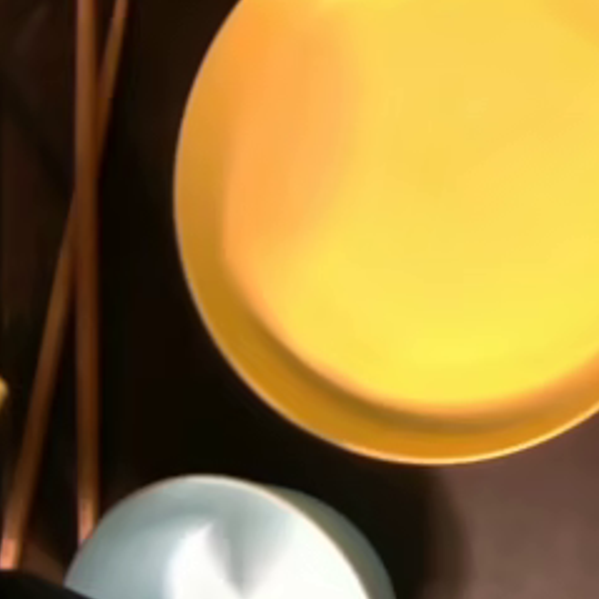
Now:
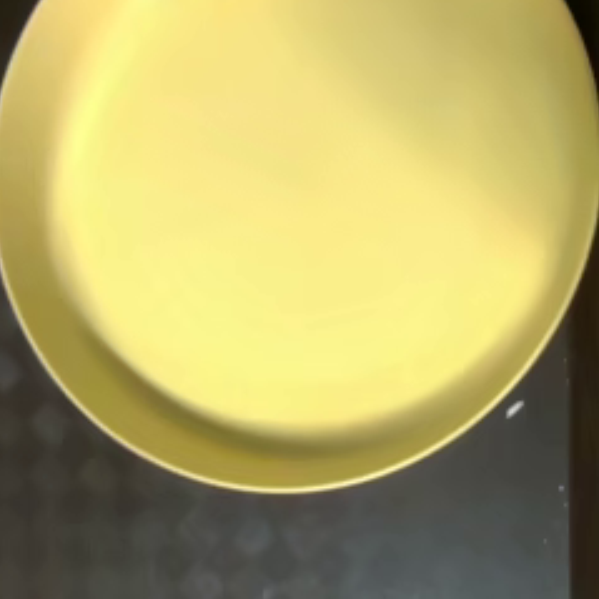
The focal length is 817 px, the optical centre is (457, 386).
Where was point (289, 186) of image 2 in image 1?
[436, 190]
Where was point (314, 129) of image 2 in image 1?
[460, 139]
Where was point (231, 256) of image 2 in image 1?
[383, 252]
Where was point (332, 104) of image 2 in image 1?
[477, 116]
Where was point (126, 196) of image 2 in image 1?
[291, 197]
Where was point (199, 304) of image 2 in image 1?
[353, 294]
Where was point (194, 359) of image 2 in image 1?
[347, 342]
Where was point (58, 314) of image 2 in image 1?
[232, 300]
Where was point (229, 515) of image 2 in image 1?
[373, 481]
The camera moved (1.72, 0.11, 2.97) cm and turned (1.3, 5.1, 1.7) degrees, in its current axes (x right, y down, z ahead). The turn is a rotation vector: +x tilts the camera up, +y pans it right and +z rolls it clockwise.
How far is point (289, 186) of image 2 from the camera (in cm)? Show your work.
In image 1: (436, 190)
Lens distortion: small
Corrected for the turn = (436, 190) rotated by (-1.3, -5.1, -1.7) degrees = (358, 210)
Disparity in x = 358 - 289 = 69 px
Pixels from centre = 358 - 457 = -99 px
Depth = (focal length * move right - pixels from centre * move ahead) / disparity = (817 * 1.72 - (-99) * 2.97) / 69 = (1405.24 - (-294.03)) / 69 = 1699.27 / 69 = 24.6 cm
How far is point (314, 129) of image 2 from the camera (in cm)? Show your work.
In image 1: (460, 139)
Lens distortion: small
Corrected for the turn = (460, 139) rotated by (-1.3, -5.1, -1.7) degrees = (380, 159)
Disparity in x = 380 - 314 = 66 px
Pixels from centre = 380 - 457 = -77 px
Depth = (focal length * move right - pixels from centre * move ahead) / disparity = (817 * 1.72 - (-77) * 2.97) / 66 = (1405.24 - (-228.69)) / 66 = 1633.93 / 66 = 24.8 cm
